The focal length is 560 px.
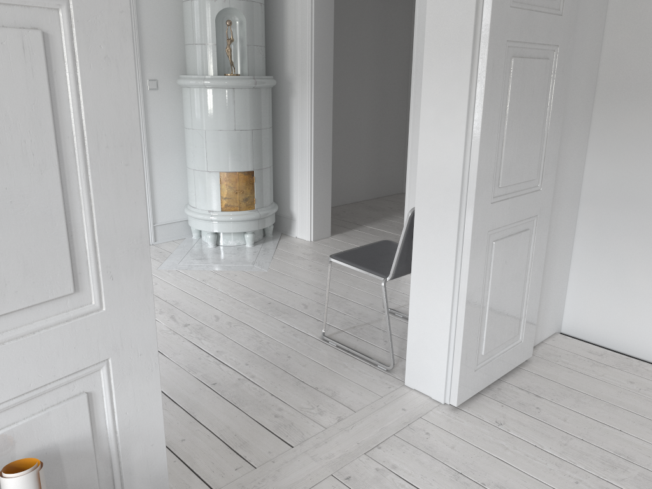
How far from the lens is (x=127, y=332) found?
1243mm

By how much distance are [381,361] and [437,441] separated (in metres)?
0.65

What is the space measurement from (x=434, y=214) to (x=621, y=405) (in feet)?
3.91

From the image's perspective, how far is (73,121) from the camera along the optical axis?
3.49 ft

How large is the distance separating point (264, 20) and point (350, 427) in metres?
3.32

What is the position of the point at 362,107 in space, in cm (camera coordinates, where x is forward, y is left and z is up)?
(604, -39, 145)

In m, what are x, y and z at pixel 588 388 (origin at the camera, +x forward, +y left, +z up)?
(2.59, -1.20, -0.67)

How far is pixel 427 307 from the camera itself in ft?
7.90

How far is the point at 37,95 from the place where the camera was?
998 millimetres

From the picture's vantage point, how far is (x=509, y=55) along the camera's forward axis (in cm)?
209

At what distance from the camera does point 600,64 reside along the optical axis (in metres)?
2.78

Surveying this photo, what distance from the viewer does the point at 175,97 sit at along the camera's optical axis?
4.53m

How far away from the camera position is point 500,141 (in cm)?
218

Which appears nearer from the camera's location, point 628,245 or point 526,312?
point 526,312

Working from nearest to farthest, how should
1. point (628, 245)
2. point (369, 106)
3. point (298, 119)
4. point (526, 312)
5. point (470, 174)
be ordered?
point (470, 174)
point (526, 312)
point (628, 245)
point (298, 119)
point (369, 106)

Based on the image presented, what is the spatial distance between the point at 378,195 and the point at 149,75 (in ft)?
9.95

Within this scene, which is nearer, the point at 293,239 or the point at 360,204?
the point at 293,239

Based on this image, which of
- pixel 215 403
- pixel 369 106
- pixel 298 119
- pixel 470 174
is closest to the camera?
pixel 470 174

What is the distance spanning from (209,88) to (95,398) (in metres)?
3.35

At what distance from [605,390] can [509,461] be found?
2.55 feet

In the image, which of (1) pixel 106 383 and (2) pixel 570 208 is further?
(2) pixel 570 208

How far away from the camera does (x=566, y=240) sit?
297cm

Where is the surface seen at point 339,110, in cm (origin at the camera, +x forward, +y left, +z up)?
(581, -13, 136)
